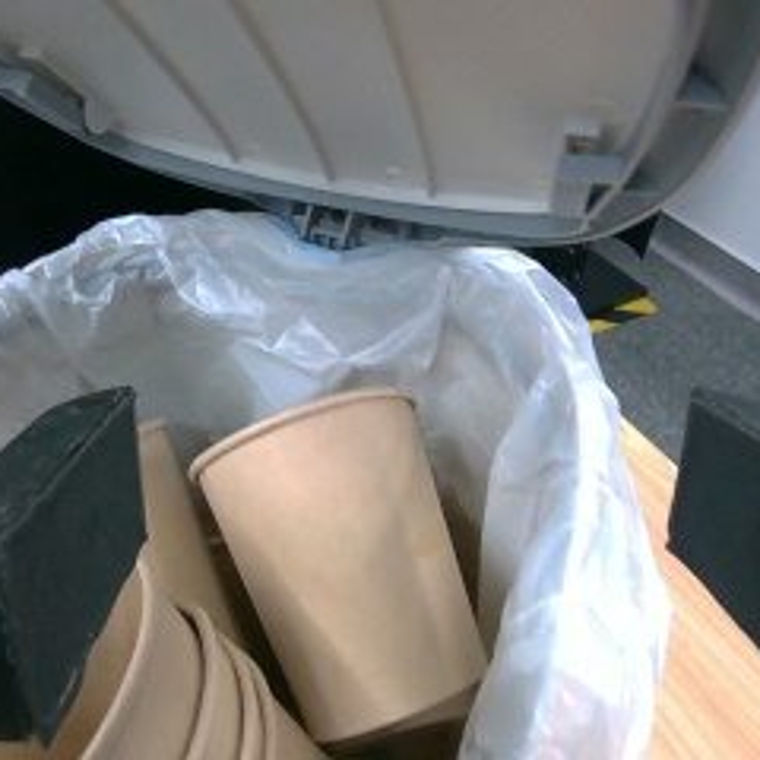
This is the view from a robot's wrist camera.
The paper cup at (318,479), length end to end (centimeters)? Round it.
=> roughly 8cm
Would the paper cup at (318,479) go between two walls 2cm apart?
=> no
